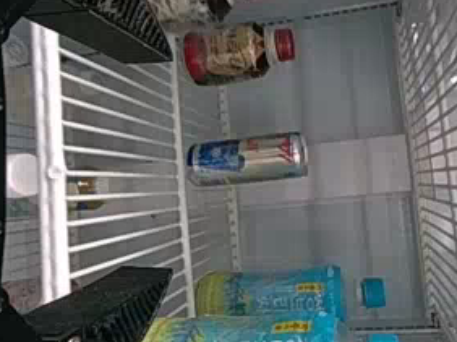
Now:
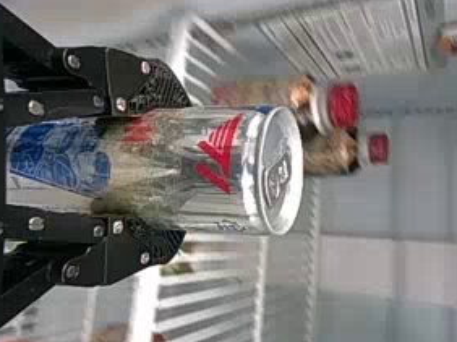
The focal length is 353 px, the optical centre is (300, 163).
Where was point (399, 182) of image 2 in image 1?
[305, 90]
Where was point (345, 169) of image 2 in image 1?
[254, 66]
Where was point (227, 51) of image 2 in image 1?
out of view
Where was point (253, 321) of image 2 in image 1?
[179, 232]
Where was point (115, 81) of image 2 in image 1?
out of view
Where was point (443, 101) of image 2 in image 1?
[339, 1]
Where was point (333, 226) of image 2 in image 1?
hidden
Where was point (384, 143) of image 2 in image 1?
[291, 40]
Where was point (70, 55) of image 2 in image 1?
out of view
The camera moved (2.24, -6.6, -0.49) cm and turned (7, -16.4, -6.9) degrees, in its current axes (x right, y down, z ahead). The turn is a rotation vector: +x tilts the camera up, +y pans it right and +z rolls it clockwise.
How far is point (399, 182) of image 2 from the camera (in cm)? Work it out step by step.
Same point in image 1: (305, 90)
Lens distortion: small
With the camera's turn undone = (305, 90) rotated by (-7, 16.4, 6.9) degrees = (415, 139)
Disparity in y = 139 - 182 = -43 px
Pixels from centre = 139 - 163 = -24 px
Depth = (focal length * move down - pixels from centre * move ahead) / disparity = (353 * (-6.6) - (-24) * (-0.49)) / (-43) = (-2329.8 - 11.76) / (-43) = -2341.56 / (-43) = 54.5 cm
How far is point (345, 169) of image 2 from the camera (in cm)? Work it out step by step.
Same point in image 1: (254, 66)
Lens distortion: small
With the camera's turn undone = (254, 66) rotated by (-7, 16.4, 6.9) degrees = (365, 112)
Disparity in y = 112 - 169 = -57 px
Pixels from centre = 112 - 163 = -51 px
Depth = (focal length * move down - pixels from centre * move ahead) / disparity = (353 * (-6.6) - (-51) * (-0.49)) / (-57) = (-2329.8 - 24.99) / (-57) = -2354.79 / (-57) = 41.3 cm
